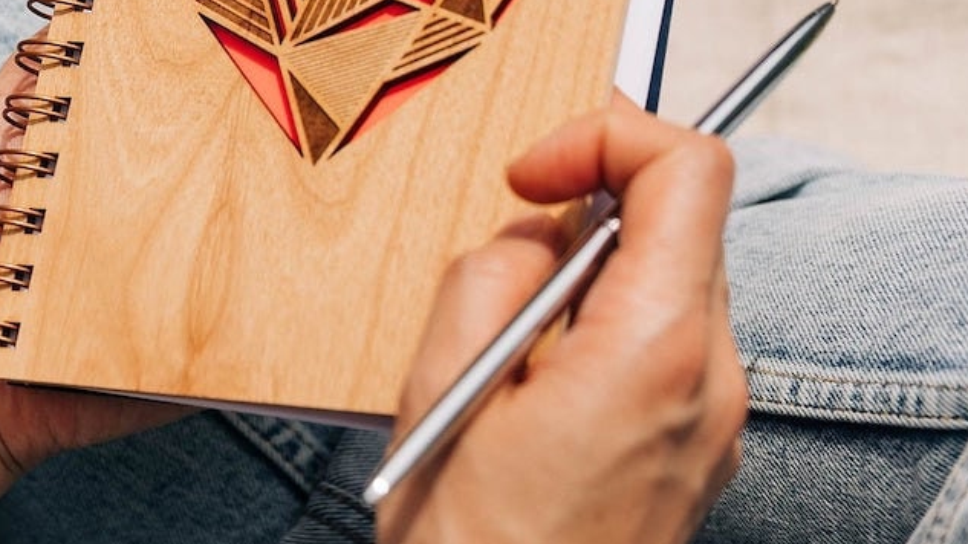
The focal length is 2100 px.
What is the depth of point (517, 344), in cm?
38.0
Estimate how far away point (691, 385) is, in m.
0.375
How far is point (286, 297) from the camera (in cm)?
40.4
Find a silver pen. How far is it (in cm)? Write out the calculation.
Position in the image: (575, 271)
Opposite edges: (363, 498), (832, 0)
Apparent size = sqrt((832 - 363)**2 + (498 - 0)**2) = 684 px
Actual size ~ 12.5 cm
Distance = focal length * actual size / apparent size = 2100 * 12.5 / 684 = 38.4 cm
